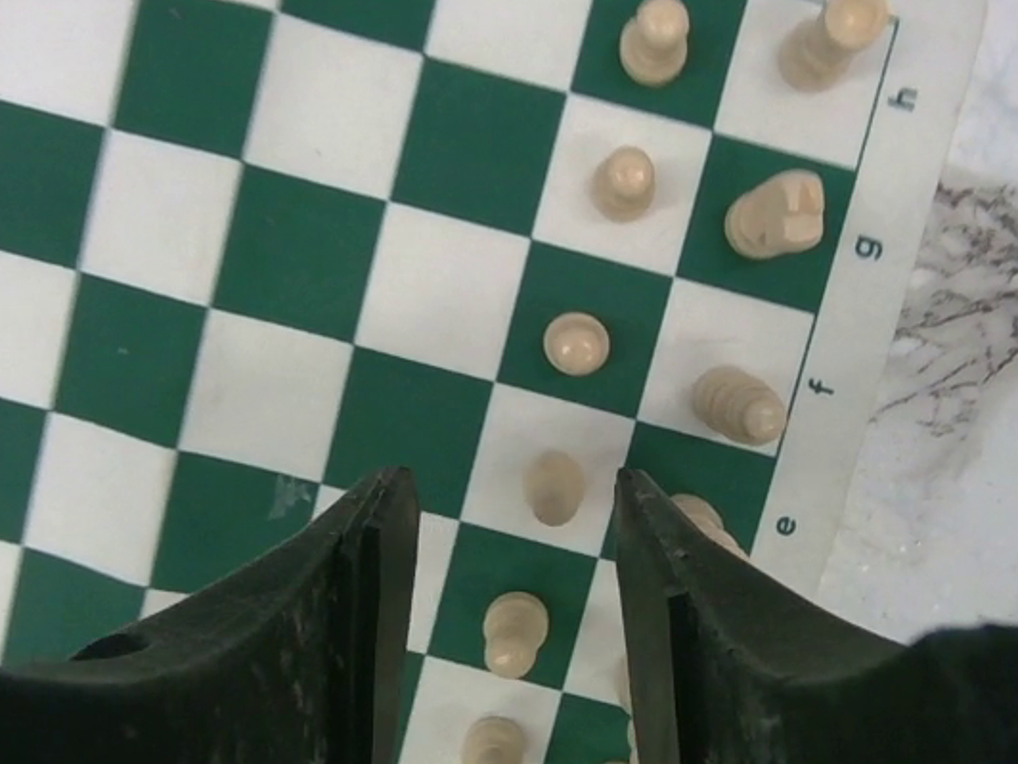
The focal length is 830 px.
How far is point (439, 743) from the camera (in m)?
0.219
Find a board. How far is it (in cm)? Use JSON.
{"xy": [108, 263], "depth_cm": 21.0}
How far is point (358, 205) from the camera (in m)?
0.208
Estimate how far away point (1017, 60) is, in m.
0.204
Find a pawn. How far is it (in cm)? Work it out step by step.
Pixel: (511, 630)
Edge pixels: (515, 592), (515, 678)
Span in the image = 678 - 592 = 86 px
True span ≈ 2.1 cm
Distance from the camera = focal length × true span / span in the image = 830 × 2.1 / 86 = 20.3 cm
